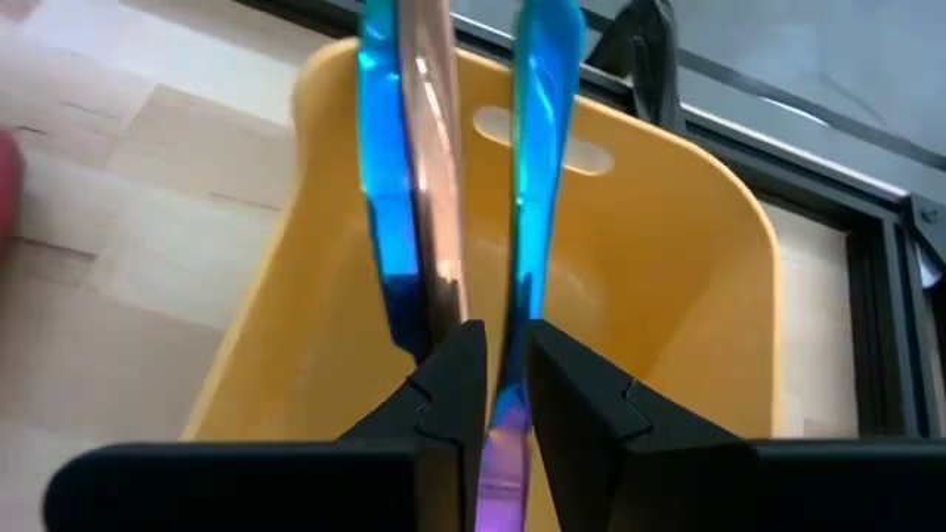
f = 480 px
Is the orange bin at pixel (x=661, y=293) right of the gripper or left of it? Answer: Right
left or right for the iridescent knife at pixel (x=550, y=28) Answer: Right
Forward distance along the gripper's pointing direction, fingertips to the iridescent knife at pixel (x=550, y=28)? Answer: 4.5 centimeters
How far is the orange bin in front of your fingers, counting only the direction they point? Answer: 6.6 centimeters
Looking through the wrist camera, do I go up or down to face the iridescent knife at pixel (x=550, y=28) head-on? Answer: Up
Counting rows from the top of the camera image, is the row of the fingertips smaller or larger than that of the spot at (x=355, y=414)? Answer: Smaller
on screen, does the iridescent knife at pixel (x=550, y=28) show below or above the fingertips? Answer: Above
